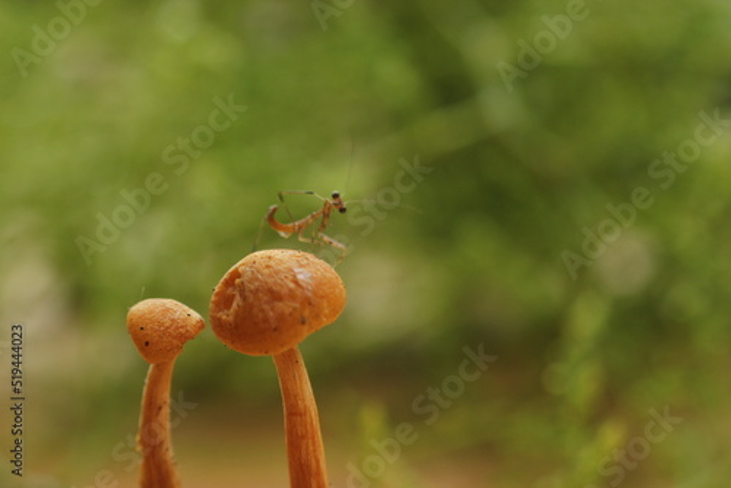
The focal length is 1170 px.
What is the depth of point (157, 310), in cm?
11.1
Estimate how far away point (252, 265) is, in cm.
10.8
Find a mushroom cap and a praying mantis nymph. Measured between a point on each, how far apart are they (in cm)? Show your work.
Mushroom cap: at (275, 301), depth ≈ 10.6 cm
Praying mantis nymph: at (309, 219), depth ≈ 13.8 cm
Offset across the image ≈ 0.8 cm
Depth offset = 13.8 - 10.6 = 3.2 cm
Straight-line distance = √(offset across the image² + depth offset²) = √(0.8² + 3.2²) = 3.3 cm
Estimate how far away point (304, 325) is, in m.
0.106
